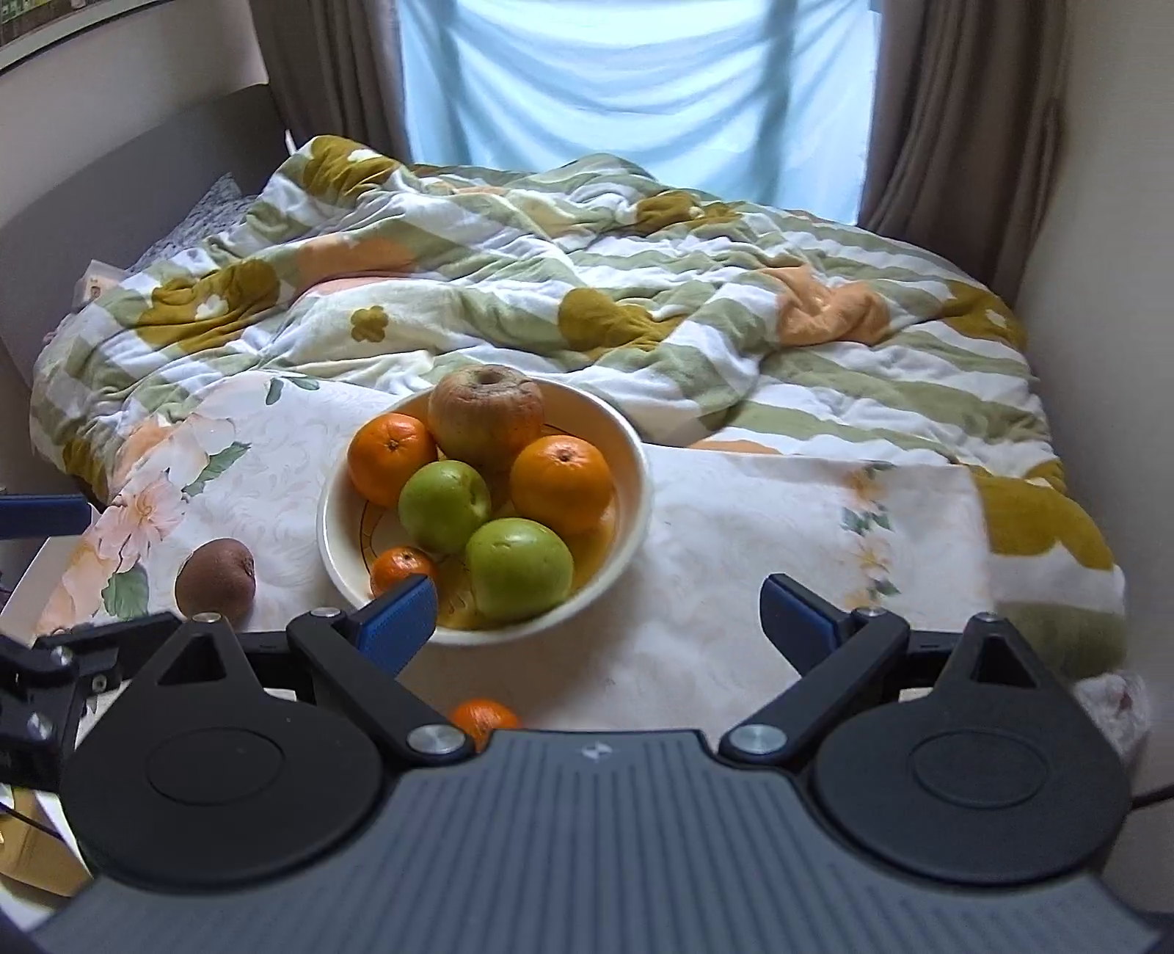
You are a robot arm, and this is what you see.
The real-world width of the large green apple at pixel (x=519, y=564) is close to 5.0cm.
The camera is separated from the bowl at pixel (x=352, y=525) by 30.8cm.
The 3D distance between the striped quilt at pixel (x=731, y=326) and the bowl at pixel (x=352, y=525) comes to 54.9cm.
